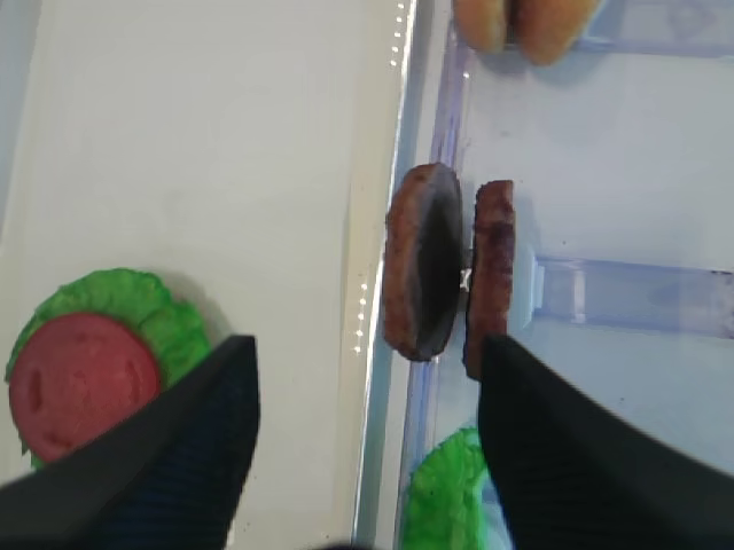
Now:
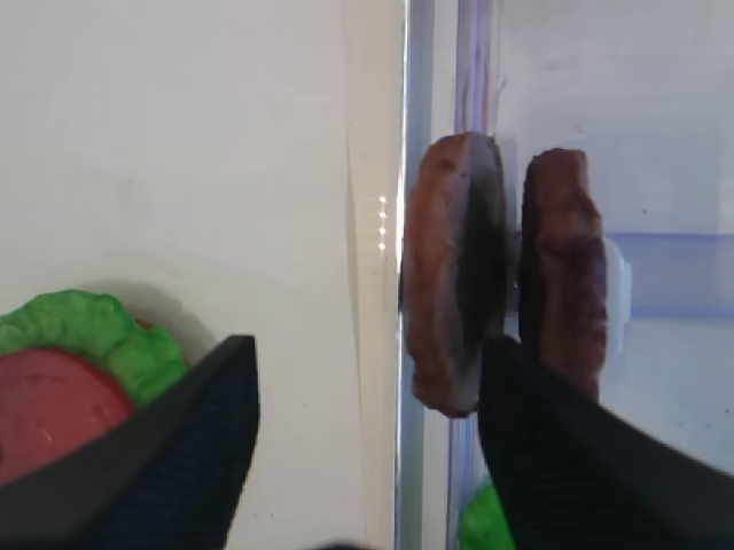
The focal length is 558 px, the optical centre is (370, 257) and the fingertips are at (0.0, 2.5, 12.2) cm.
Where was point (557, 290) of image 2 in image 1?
[483, 255]
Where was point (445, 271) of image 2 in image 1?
[412, 243]
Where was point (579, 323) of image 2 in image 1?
[494, 276]
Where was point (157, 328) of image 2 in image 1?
[187, 303]
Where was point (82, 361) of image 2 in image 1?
[121, 326]
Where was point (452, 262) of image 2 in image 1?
[418, 239]
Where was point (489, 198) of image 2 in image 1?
[449, 214]
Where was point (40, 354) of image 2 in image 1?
[88, 318]
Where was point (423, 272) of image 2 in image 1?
[397, 242]
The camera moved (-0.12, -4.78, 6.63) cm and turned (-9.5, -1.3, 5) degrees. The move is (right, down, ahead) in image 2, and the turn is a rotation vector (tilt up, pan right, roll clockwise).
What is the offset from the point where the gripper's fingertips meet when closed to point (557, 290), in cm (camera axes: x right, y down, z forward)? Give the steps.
Match in image 1: (483, 255)
Lens distortion: small
With the camera's turn undone = (483, 255) rotated by (9.5, 1.3, -5) degrees = (493, 151)
Shift in y = 151 - 290 = -139 px
Pixels from centre = 151 - 257 = -106 px
Depth = (focal length * move down - pixels from centre * move ahead) / shift = (558 * (-4.78) - (-106) * 6.63) / (-139) = (-2667.24 - (-702.78)) / (-139) = -1964.46 / (-139) = 14.1 cm
Right of the camera = (x - centre x) * depth / focal length = (557 - 370) * 14.1 / 558 = 4.7 cm
Down from the camera = (y - centre y) * depth / focal length = (290 - 257) * 14.1 / 558 = 0.8 cm
Offset = (right, down, depth) - fingertips = (4.7, 0.8, 14.1) - (0.0, 2.5, 12.2) = (4.7, -1.7, 1.9) cm
Between the fingers? no
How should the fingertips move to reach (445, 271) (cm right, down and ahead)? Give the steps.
Match in image 1: (412, 243)
Lens distortion: small
With the camera's turn undone = (412, 243) rotated by (9.5, 1.3, -5) degrees = (420, 145)
Shift in y = 145 - 271 = -126 px
Pixels from centre = 145 - 257 = -112 px
Depth = (focal length * move down - pixels from centre * move ahead) / shift = (558 * (-4.78) - (-112) * 6.63) / (-126) = (-2667.24 - (-742.56)) / (-126) = -1924.68 / (-126) = 15.3 cm
Right of the camera = (x - centre x) * depth / focal length = (445 - 370) * 15.3 / 558 = 2.1 cm
Down from the camera = (y - centre y) * depth / focal length = (271 - 257) * 15.3 / 558 = 0.4 cm
Offset = (right, down, depth) - fingertips = (2.1, 0.4, 15.3) - (0.0, 2.5, 12.2) = (2.1, -2.1, 3.1) cm
Between the fingers? no
